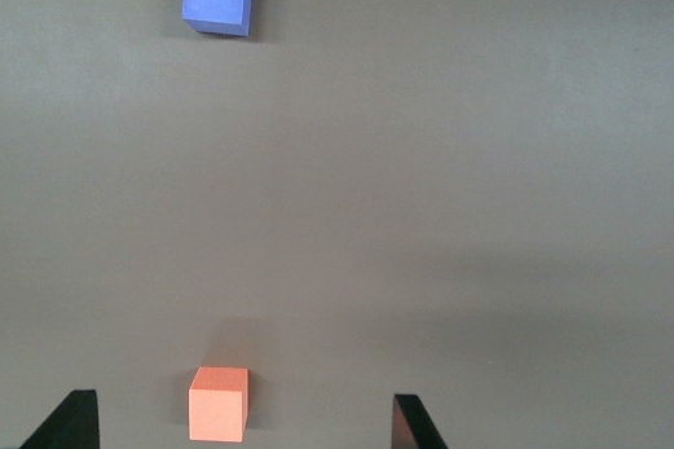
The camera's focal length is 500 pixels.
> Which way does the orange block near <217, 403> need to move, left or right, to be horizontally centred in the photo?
right
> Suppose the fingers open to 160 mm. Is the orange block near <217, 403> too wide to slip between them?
no
